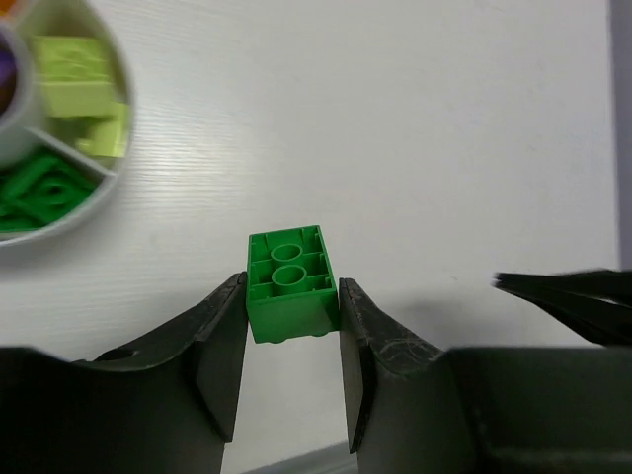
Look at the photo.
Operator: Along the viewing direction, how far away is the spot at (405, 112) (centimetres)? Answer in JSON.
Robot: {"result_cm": 40.3}
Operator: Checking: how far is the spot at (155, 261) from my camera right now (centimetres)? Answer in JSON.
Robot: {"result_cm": 29.7}
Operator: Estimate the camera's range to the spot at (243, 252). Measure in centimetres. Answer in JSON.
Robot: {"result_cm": 32.7}
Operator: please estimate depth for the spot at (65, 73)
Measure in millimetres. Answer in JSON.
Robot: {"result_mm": 201}
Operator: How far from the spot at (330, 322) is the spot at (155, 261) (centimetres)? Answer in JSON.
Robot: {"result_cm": 19.9}
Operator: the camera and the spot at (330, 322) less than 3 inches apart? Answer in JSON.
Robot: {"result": false}
